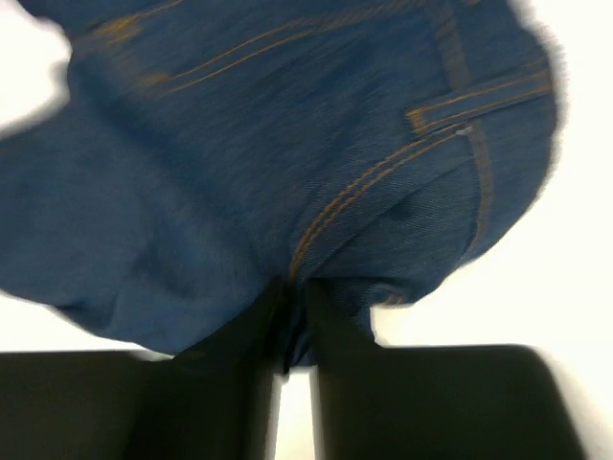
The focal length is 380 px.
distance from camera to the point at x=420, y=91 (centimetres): 18.2
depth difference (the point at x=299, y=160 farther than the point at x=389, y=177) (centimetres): 2.6
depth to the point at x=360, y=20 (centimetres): 19.3
